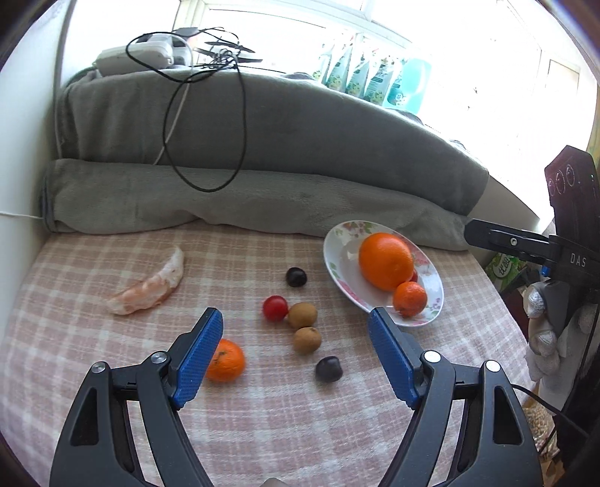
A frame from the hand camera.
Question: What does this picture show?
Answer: Two black gripper fingers with blue pads reach over a checked cloth scattered with small fruits, with a floral-rimmed plate of orange fruit and a grey covering behind.

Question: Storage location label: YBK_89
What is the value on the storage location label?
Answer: YBK_89

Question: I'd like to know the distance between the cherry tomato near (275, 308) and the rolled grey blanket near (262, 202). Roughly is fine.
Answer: 0.14 metres

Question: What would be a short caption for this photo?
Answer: Gripper over fruit on checked cloth

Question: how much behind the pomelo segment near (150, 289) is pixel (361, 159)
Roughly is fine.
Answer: 0.13 metres

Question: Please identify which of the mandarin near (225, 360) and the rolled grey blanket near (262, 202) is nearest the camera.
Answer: The mandarin

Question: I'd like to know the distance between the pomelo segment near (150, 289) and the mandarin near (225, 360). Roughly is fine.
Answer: 0.10 metres

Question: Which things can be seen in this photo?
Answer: A gripper, a plate, orange fruits, a peeled fruit segment, small red, brown and dark round items, a checked cloth, grey fabric and black cables.

